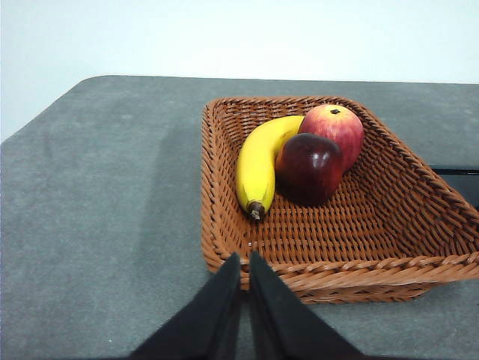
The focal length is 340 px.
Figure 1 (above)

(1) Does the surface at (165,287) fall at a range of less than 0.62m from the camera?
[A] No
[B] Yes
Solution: [B]
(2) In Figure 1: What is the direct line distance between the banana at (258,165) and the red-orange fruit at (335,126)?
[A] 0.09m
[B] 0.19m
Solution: [A]
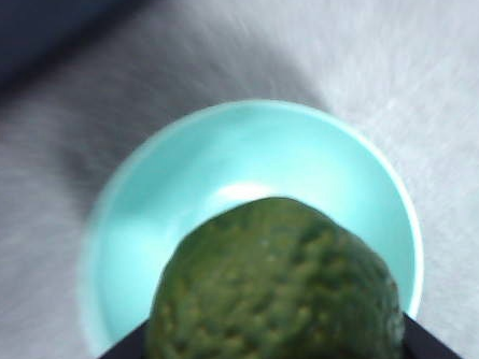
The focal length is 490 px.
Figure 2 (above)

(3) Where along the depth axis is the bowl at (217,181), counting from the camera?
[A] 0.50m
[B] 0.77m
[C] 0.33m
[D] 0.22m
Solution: [D]
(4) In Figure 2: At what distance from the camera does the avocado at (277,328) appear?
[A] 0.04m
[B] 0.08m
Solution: [B]
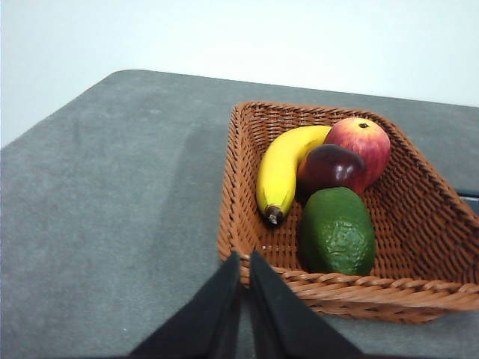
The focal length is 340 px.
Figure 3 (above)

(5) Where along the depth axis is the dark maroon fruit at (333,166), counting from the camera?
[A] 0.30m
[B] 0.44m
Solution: [A]
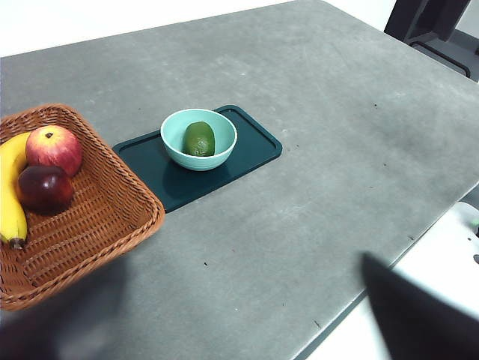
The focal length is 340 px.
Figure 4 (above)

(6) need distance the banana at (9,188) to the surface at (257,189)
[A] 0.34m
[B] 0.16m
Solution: [A]
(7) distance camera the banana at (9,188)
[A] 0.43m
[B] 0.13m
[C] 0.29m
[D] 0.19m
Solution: [A]
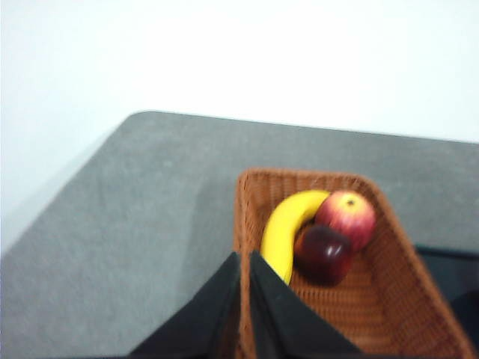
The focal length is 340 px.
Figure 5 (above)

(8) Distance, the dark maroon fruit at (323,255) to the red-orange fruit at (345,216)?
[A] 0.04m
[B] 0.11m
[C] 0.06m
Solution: [C]
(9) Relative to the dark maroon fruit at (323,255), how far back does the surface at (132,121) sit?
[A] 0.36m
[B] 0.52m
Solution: [A]
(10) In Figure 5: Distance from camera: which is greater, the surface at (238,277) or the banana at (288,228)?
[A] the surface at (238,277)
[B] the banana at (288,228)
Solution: [B]
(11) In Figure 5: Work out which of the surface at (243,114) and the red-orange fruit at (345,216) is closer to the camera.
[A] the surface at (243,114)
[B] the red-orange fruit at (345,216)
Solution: [B]
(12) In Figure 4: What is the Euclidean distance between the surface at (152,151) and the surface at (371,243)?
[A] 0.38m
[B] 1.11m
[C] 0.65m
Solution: [A]
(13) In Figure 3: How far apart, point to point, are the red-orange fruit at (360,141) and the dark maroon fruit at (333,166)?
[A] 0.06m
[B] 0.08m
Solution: [A]
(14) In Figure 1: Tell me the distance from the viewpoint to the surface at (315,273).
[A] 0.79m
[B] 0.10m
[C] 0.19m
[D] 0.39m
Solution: [C]
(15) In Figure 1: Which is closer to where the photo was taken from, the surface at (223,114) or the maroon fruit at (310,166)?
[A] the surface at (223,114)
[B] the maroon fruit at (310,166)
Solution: [B]
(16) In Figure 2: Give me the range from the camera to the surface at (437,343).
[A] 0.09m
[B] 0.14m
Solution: [A]
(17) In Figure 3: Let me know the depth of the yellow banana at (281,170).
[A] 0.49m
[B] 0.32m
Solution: [B]
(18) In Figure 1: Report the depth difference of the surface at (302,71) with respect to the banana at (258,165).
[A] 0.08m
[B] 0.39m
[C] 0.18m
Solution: [B]
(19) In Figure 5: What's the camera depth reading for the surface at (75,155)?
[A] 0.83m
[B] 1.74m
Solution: [A]
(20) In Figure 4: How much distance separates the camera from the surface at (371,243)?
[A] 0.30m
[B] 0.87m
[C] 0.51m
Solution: [C]
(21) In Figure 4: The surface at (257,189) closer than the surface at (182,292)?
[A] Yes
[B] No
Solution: [B]
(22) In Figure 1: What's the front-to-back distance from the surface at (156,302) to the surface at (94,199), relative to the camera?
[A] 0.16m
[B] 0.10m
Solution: [B]
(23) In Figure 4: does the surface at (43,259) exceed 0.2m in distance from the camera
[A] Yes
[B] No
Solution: [A]
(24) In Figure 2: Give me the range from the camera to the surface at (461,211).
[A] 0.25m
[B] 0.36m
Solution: [A]
